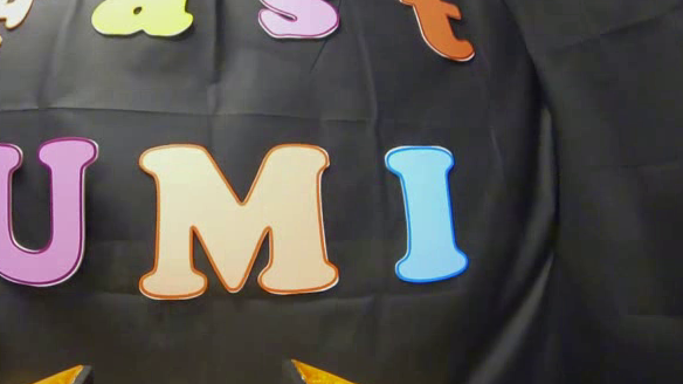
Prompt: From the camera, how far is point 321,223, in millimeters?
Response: Around 755 millimeters.

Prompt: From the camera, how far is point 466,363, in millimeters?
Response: Around 808 millimeters.

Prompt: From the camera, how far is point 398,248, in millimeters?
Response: Around 791 millimeters.

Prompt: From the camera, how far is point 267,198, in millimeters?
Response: Around 723 millimeters.

